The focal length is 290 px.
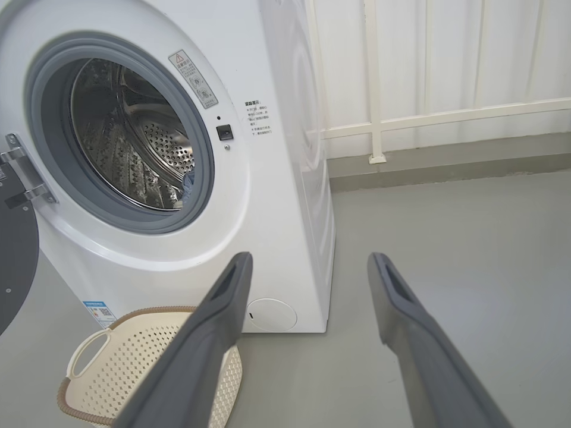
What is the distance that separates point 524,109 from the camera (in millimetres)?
968

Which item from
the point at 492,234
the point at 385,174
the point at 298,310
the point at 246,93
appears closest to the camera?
the point at 246,93

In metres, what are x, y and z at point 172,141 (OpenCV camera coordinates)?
(-0.280, -0.181, 0.731)

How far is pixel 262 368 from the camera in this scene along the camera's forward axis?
57.2 centimetres

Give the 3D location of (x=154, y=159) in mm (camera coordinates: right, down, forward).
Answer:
(-332, -140, 750)

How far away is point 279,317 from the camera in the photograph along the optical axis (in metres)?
0.58

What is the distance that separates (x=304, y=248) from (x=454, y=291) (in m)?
0.39

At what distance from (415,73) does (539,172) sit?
58.0 centimetres

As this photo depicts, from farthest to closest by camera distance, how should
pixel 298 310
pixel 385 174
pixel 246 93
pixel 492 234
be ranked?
pixel 385 174, pixel 492 234, pixel 298 310, pixel 246 93

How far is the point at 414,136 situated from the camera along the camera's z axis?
1143 mm

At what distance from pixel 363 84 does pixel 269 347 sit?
0.91 metres

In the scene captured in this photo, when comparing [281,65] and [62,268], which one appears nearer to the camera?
[281,65]

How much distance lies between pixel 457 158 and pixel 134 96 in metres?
1.08

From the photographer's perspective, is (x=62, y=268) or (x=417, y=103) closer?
(x=62, y=268)

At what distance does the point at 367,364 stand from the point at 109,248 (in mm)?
545

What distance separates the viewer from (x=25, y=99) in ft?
1.49

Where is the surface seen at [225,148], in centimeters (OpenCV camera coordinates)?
(-8.8, -9.7, 43.3)

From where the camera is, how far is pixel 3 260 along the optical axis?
0.48m

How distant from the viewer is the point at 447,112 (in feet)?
3.42

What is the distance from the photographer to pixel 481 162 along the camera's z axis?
3.349ft

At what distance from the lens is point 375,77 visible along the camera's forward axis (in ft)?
3.23

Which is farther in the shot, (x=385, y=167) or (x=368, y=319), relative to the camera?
(x=385, y=167)

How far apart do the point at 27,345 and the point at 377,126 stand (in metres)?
1.27
